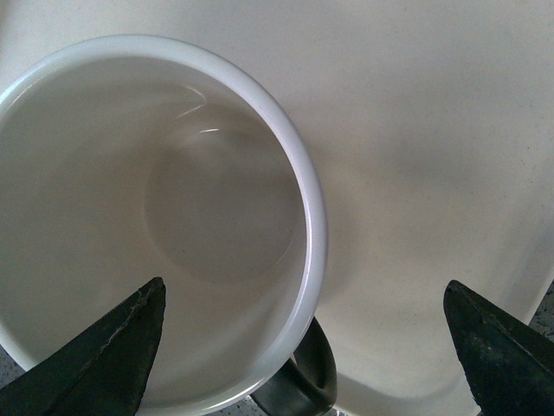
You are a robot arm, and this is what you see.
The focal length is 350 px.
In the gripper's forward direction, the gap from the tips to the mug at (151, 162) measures 0.079 meters.
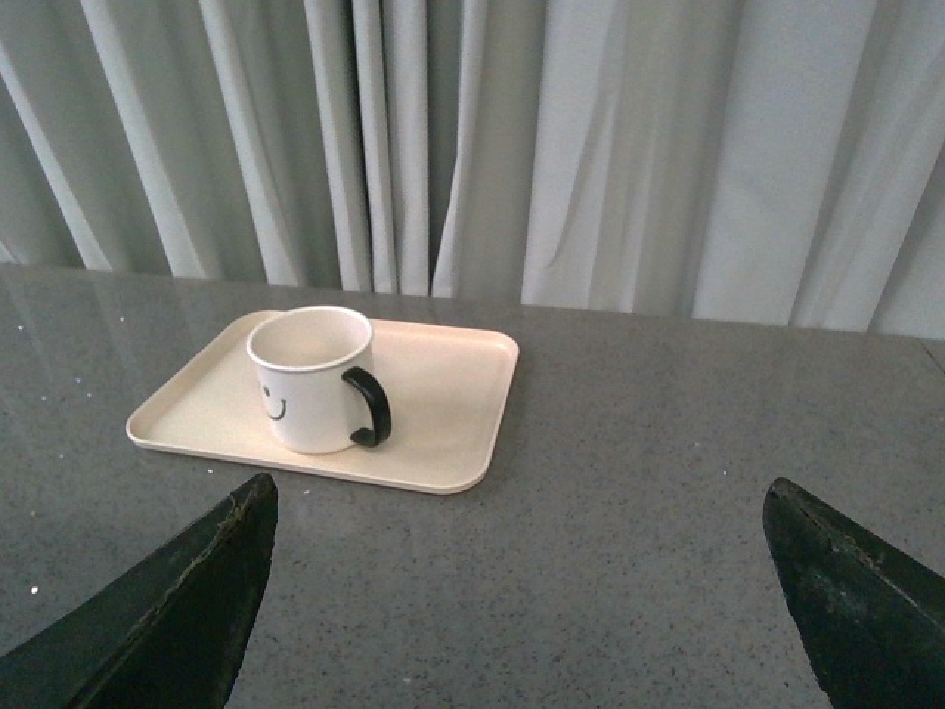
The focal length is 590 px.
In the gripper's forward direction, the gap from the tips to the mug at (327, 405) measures 0.281 meters.
